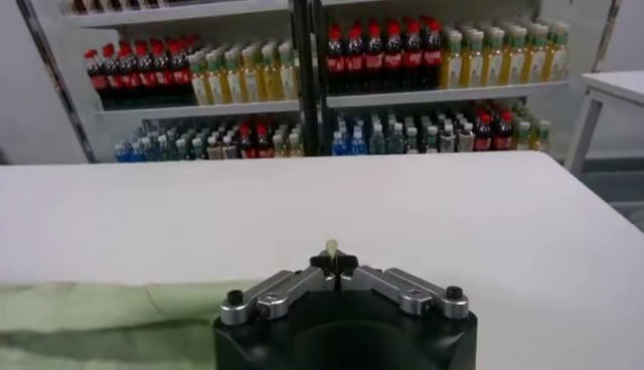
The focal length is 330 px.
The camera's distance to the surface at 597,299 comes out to 0.32 metres.
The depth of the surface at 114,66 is 1.32 metres.
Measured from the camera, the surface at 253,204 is 0.51 metres away.
